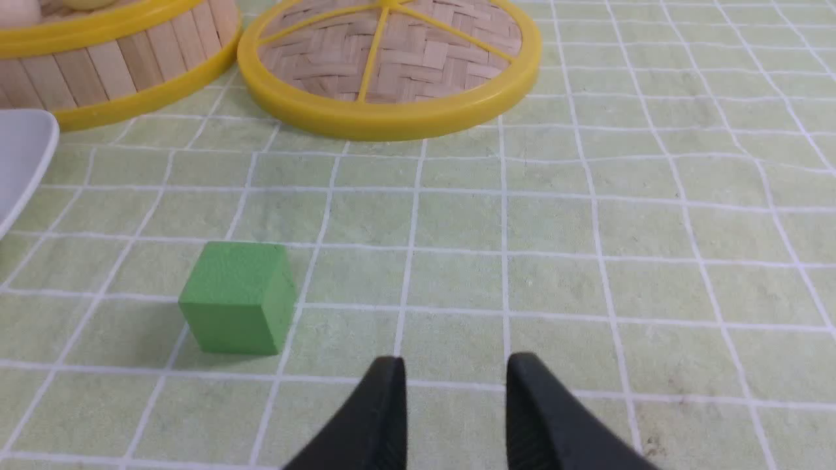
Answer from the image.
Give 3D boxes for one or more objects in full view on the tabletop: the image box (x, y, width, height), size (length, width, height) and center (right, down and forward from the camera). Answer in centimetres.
- green cube: [178, 242, 118, 113], [3.6, 3.4, 3.5], [-7.5, 2.9, 25.9] cm

